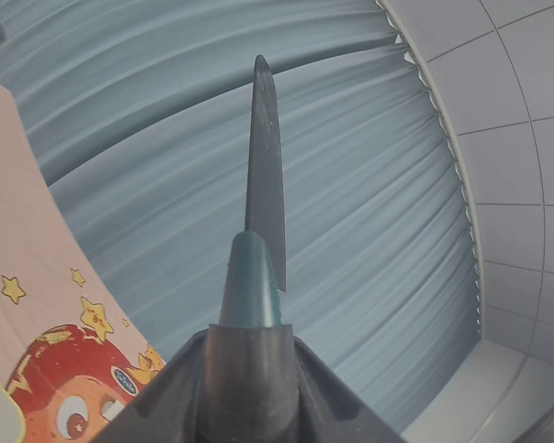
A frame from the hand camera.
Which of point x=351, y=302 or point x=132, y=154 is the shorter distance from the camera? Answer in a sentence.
Weighing point x=351, y=302 against point x=132, y=154 for camera distance, the nearer is point x=132, y=154.
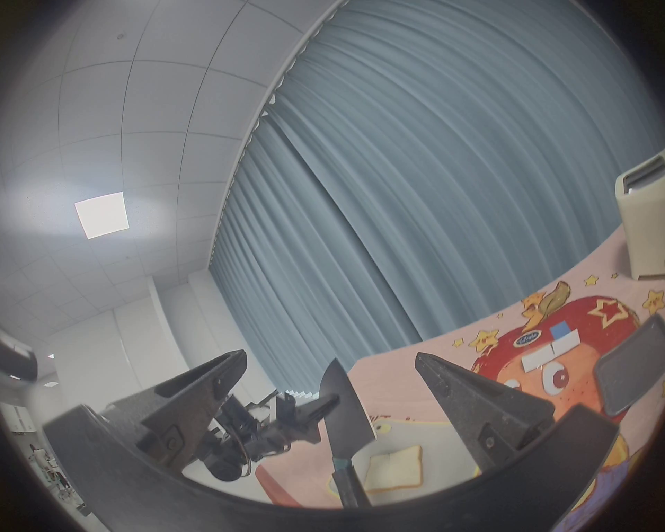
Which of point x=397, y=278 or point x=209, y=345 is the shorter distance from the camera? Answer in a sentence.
Weighing point x=397, y=278 against point x=209, y=345 for camera distance, the nearer is point x=397, y=278.
